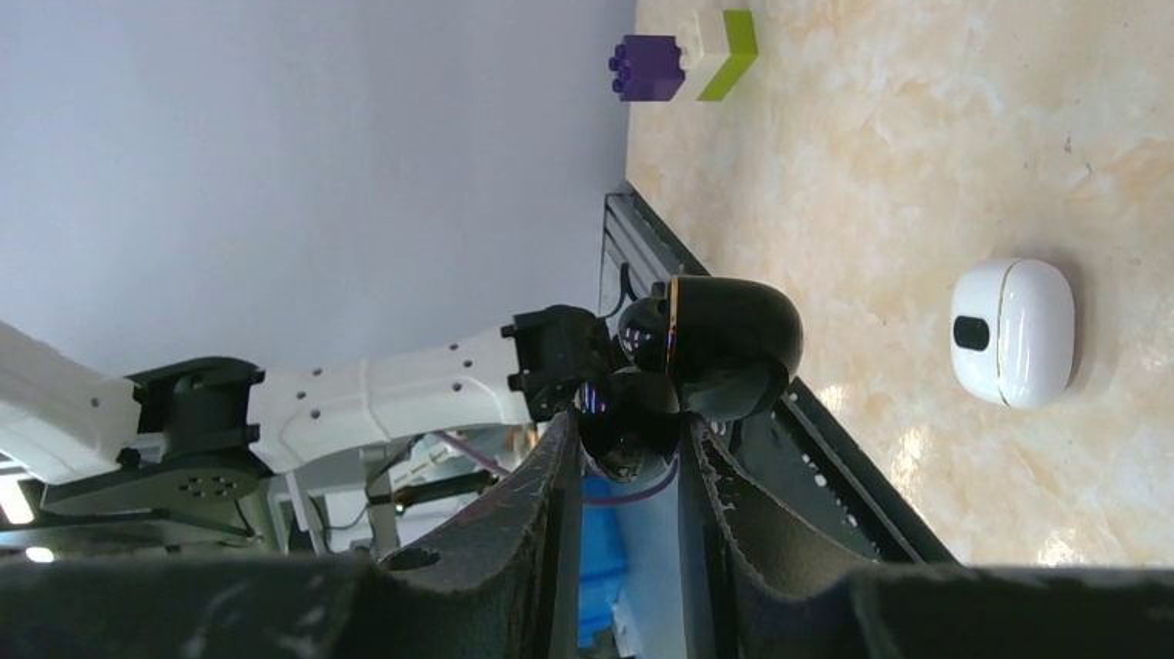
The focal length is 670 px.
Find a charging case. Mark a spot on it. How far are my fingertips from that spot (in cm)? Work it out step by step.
Where the fingertips would meet: at (635, 424), depth ≈ 14.9 cm
Charging case: at (1014, 304), depth ≈ 22.6 cm
Forward = object depth - fingertip depth = 22.6 - 14.9 = 7.7 cm
Right of the fingertips ≈ 12.7 cm
Down from the fingertips ≈ -3.0 cm
Total distance = √(forward² + right² + down²) = √(7.7² + 12.7² + (-3.0)²) = 15.2 cm
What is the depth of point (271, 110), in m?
0.654
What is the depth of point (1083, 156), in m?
0.221
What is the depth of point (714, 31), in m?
0.422
